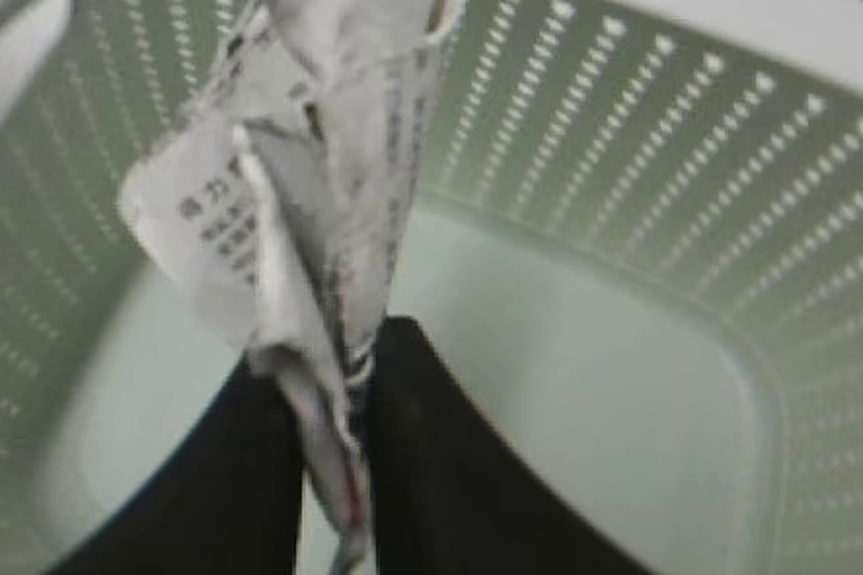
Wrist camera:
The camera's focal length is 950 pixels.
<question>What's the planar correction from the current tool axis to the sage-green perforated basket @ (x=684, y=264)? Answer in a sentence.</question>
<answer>Move the gripper 9.2 centimetres to the right and 4.6 centimetres down.</answer>
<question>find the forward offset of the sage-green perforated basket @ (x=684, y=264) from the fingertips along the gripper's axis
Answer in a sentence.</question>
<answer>That'd be 11.9 centimetres.</answer>
